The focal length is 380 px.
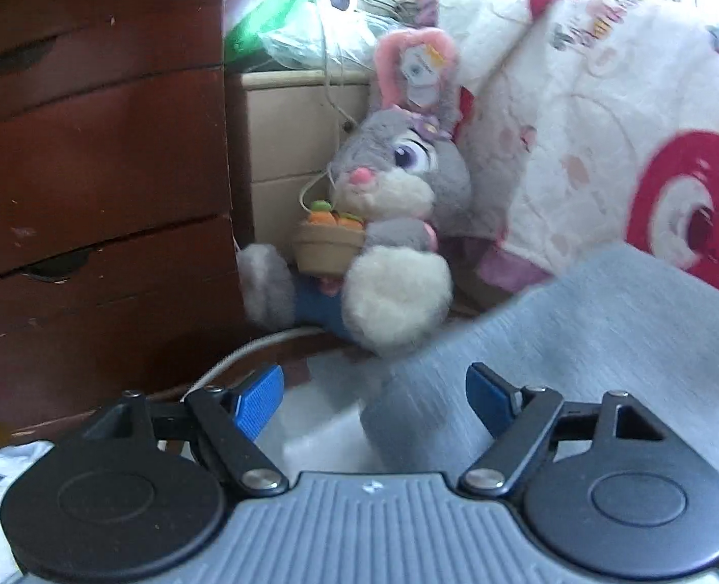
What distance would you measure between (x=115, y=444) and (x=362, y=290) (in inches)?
15.97

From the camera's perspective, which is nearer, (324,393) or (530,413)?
(530,413)

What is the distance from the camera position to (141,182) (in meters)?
0.30

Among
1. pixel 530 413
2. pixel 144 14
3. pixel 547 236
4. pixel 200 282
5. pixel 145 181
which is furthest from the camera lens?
pixel 547 236

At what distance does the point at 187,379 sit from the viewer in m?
0.44

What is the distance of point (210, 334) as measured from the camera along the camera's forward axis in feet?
1.40

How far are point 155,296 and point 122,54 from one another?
9.64 inches

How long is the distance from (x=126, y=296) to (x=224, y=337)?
0.13 m

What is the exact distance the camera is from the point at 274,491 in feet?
0.21

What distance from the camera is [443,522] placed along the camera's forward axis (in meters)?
0.06

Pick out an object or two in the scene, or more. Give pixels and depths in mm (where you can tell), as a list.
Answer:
- grey garment (595, 353)
- plush rabbit (397, 205): 533 mm

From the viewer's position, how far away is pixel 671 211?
1.163 feet

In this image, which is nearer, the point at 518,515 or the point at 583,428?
the point at 518,515

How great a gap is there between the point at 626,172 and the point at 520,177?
0.535 ft

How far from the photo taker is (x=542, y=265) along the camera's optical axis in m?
0.49

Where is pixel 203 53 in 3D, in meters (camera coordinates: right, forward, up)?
(-0.129, 0.251, 0.195)

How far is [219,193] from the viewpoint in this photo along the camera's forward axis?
1.139 ft

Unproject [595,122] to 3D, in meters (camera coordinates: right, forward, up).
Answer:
(0.323, 0.418, 0.234)
